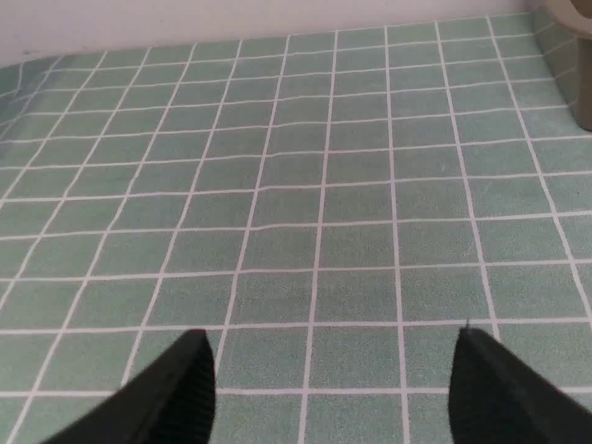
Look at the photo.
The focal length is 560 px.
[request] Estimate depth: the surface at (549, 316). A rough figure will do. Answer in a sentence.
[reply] Measured from the camera, the surface at (549, 316) is 29 centimeters away.
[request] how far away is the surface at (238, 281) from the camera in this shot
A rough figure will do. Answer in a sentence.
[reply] From where the picture was taken, the surface at (238, 281) is about 34 centimeters away.
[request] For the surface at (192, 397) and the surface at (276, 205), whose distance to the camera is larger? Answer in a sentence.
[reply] Of the pair the surface at (192, 397) and the surface at (276, 205), the one farther out is the surface at (276, 205).
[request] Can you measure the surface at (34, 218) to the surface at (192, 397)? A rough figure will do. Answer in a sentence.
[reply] The surface at (34, 218) and the surface at (192, 397) are 36 centimeters apart.
